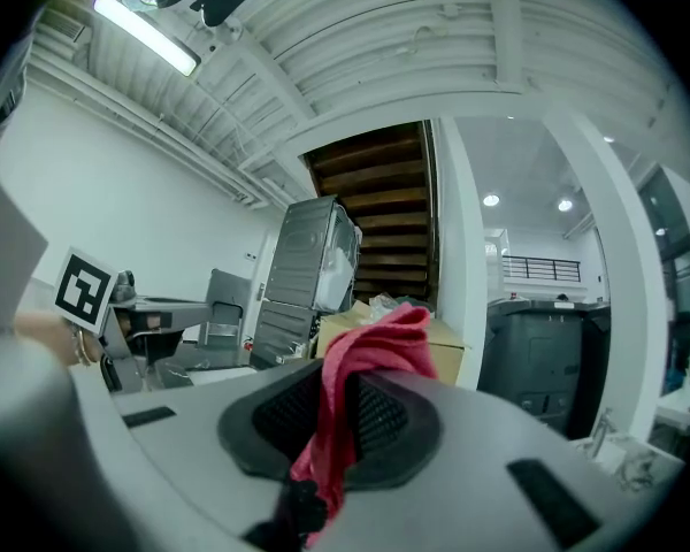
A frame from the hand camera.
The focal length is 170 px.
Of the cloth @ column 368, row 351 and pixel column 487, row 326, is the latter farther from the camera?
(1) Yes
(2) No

1

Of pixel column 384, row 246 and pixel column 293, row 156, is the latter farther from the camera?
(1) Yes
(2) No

2

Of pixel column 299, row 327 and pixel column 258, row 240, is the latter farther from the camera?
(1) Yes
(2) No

1

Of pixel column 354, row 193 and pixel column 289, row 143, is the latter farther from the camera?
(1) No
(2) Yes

1

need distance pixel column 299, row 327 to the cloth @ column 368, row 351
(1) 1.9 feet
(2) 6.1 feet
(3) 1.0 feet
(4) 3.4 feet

4

